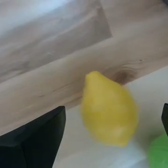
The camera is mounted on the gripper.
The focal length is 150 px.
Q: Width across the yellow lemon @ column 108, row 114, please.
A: I'd say 4.3 cm.
